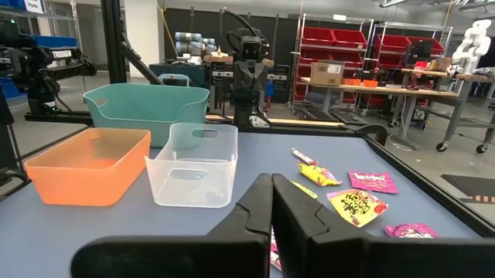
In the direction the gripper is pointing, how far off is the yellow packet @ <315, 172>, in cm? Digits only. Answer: 34.0
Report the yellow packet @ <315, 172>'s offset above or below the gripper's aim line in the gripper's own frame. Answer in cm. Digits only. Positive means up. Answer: -17.4
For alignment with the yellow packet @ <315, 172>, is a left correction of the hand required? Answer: No.
